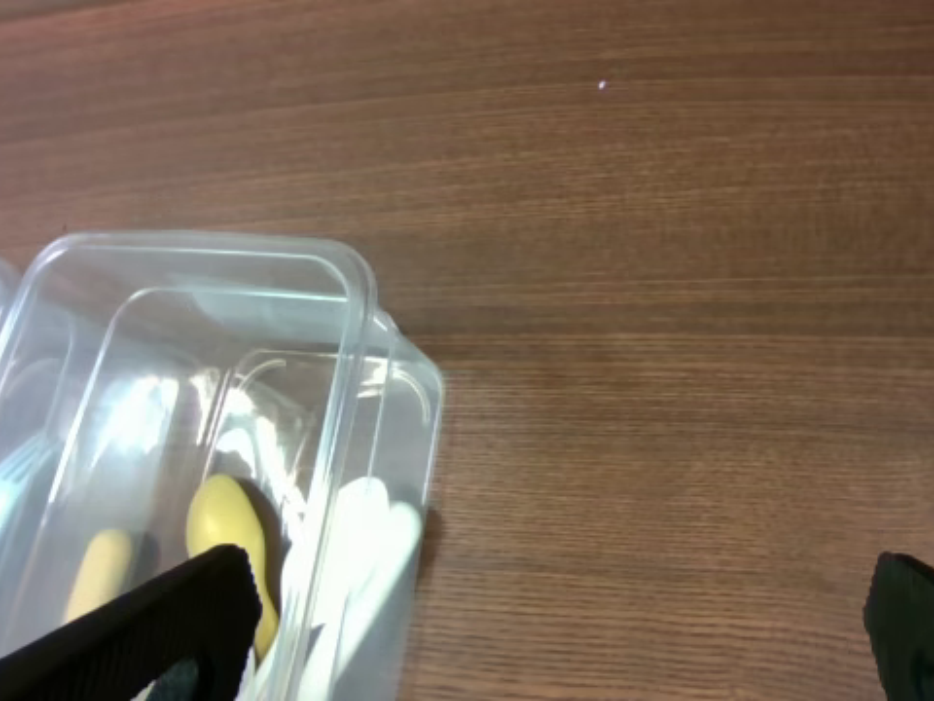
lateral gap from the fingertips to the white fork near x=2, y=489	Left by 10 inches.
the white fork near x=2, y=489 approach depth from fingertips	7 inches.
